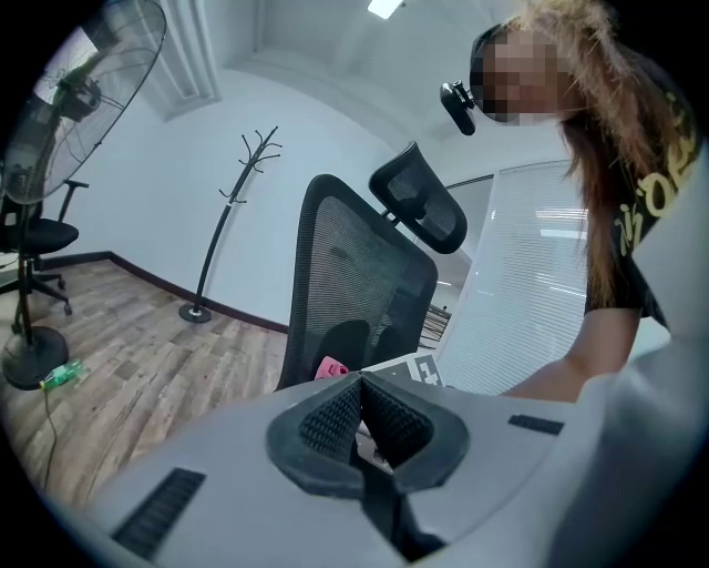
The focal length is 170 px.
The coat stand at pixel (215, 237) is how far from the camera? 42.3 inches
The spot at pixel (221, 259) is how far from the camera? 49.6 inches
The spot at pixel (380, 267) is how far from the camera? 16.9 inches
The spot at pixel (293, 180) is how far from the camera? 52.9 inches
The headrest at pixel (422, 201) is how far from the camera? 15.6 inches
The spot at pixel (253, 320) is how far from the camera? 58.8 inches
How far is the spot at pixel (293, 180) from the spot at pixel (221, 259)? 38.3 inches
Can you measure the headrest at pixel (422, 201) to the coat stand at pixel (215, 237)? 57.8 inches
